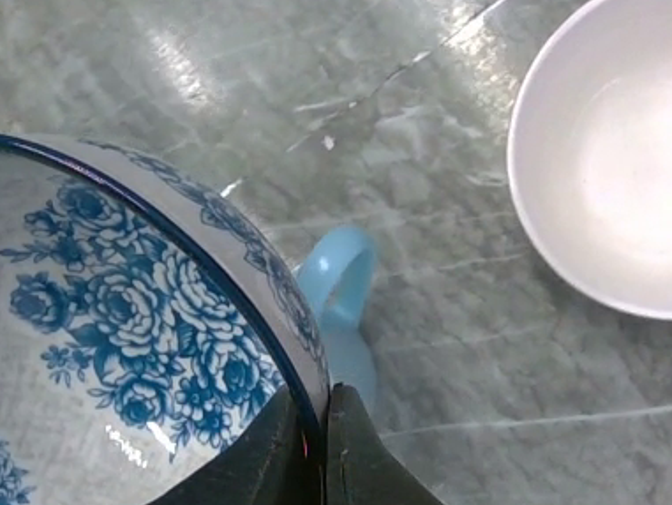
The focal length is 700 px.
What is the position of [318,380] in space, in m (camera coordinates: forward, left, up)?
(0.127, 0.003, -0.024)

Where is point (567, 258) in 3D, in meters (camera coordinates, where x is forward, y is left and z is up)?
(0.251, -0.084, -0.002)

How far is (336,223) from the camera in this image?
328 millimetres

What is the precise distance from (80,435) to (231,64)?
0.210 metres

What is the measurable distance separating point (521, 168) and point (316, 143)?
111 millimetres

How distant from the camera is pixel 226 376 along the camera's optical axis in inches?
7.00

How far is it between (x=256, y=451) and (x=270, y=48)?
266mm

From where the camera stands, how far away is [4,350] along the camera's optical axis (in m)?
0.178

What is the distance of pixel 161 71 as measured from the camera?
351 millimetres

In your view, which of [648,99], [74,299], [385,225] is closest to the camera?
[74,299]

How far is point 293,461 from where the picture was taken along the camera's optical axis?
103 millimetres

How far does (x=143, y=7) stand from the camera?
0.352 meters

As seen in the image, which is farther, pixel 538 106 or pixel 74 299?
pixel 538 106

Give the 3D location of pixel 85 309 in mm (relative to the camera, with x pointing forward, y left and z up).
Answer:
(181, 65, -15)

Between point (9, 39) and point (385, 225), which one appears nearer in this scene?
point (385, 225)

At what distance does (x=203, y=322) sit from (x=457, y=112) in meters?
0.181

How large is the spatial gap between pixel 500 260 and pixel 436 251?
28mm

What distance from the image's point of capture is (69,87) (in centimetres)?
36.5

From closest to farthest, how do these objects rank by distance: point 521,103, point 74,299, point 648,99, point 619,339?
point 74,299 → point 521,103 → point 648,99 → point 619,339

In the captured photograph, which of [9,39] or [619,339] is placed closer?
[619,339]

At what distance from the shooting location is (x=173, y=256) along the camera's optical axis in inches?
6.57

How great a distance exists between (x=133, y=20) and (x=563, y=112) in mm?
215

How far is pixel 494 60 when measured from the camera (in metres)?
0.308
